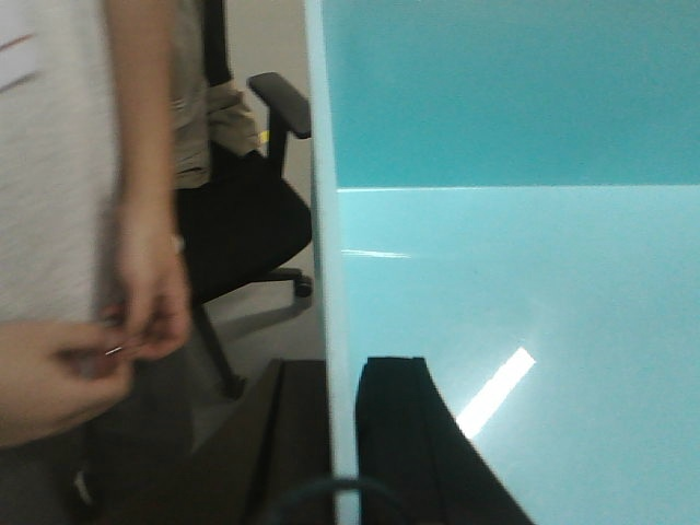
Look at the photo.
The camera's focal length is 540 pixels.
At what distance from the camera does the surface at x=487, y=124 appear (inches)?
9.6 inches
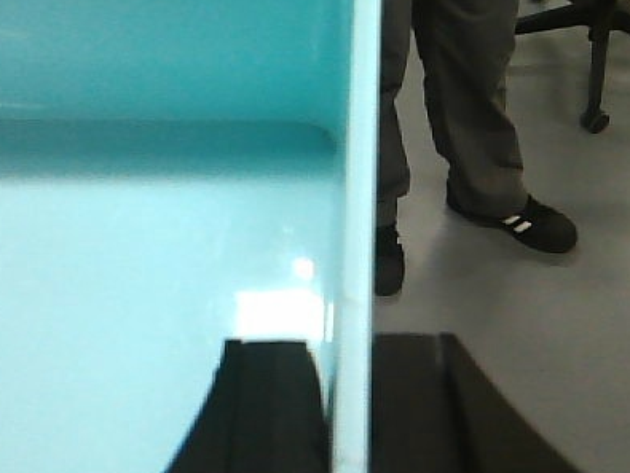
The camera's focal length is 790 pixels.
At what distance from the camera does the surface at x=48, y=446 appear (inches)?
8.2 inches
